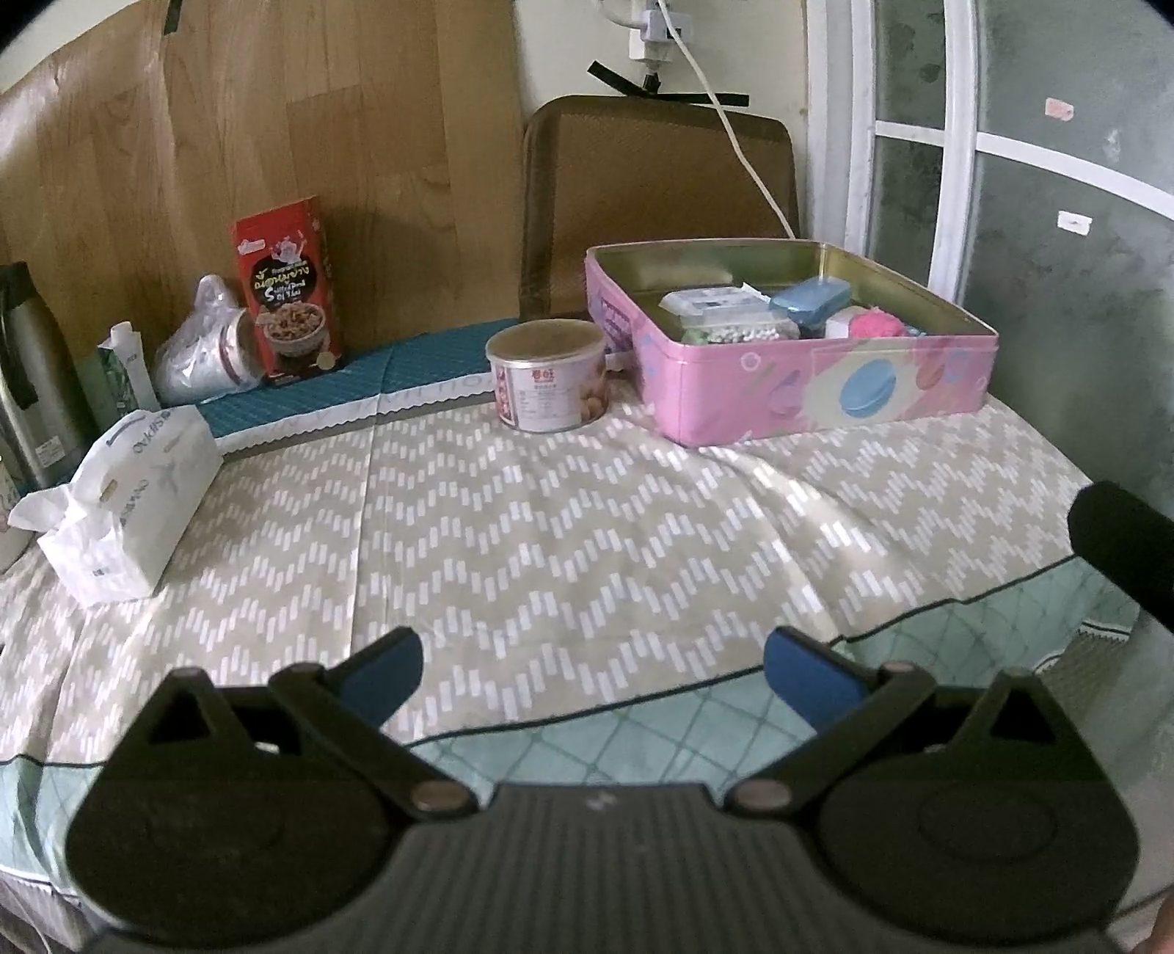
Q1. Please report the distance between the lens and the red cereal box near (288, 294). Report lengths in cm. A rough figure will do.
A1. 44

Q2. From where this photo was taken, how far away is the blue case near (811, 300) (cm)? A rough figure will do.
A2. 48

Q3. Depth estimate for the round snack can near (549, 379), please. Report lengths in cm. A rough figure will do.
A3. 34

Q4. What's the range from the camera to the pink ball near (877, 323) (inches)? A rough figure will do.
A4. 14

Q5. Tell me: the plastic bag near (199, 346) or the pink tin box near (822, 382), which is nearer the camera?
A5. pink tin box

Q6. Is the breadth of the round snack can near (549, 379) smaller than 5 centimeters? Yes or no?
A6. no

